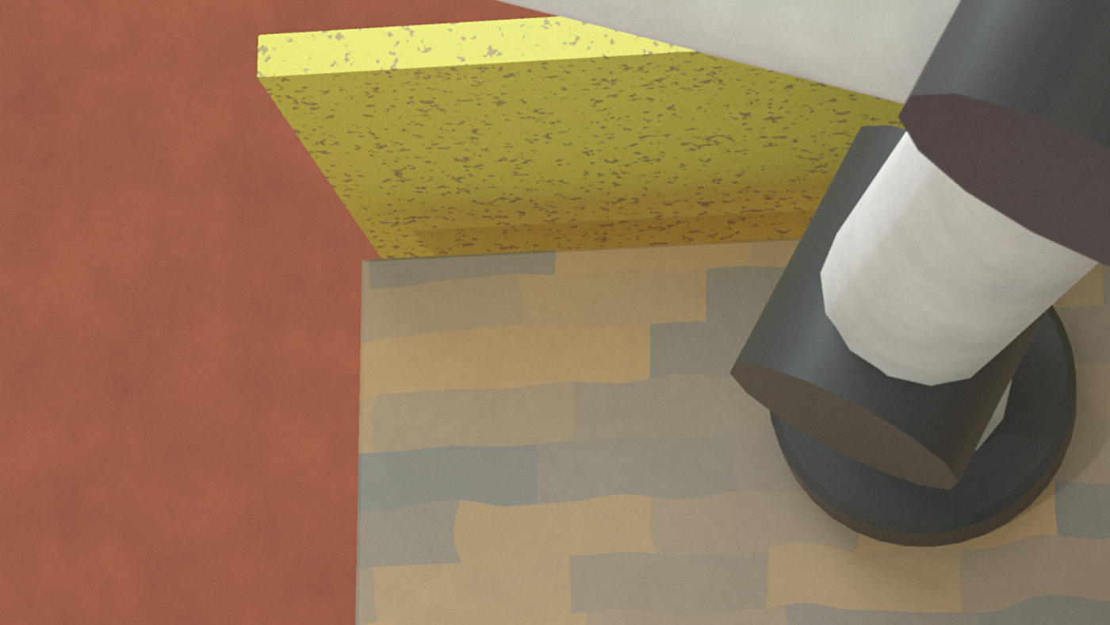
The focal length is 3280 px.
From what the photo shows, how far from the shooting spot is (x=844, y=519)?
4.956 feet

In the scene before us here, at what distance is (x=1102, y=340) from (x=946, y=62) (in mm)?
633

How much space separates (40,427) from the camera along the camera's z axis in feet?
7.863

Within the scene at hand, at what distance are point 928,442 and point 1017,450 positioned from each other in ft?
0.513

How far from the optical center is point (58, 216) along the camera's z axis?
2444 mm

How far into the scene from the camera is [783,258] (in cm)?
157.3

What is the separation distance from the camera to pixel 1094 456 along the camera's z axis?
1.521 metres

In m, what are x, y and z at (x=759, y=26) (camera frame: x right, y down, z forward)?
(0.062, -0.086, 0.993)

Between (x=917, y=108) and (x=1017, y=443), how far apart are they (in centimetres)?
57.5

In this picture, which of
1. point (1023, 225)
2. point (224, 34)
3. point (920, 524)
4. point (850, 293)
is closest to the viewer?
point (1023, 225)

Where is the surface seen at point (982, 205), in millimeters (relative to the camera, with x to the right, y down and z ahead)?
(139, -35, 1064)

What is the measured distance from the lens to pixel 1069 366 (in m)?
1.501

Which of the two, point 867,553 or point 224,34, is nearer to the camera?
point 867,553

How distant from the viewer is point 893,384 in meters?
1.340

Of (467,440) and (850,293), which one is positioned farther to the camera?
(467,440)

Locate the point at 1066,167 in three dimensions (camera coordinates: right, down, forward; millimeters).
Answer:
(144, -41, 922)

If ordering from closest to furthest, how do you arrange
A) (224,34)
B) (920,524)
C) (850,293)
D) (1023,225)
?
(1023,225), (850,293), (920,524), (224,34)

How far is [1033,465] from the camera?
1.489m

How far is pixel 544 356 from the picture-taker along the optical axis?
1.579 meters

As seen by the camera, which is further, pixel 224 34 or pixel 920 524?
pixel 224 34

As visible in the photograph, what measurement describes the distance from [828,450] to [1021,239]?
445 millimetres

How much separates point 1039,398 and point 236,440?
0.983m

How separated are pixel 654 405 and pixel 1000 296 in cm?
42.2
